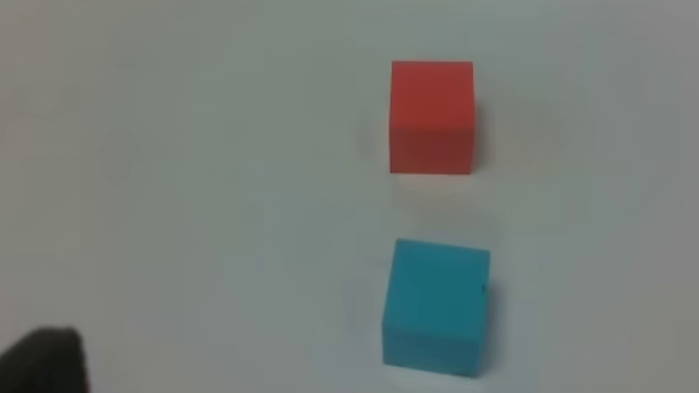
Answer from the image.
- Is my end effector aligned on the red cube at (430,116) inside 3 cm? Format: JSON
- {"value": false}
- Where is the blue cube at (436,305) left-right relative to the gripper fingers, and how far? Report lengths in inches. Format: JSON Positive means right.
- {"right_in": 1.1}
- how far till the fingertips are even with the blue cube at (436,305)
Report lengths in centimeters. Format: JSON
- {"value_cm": 18.9}
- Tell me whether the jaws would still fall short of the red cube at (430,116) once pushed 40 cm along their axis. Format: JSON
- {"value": false}
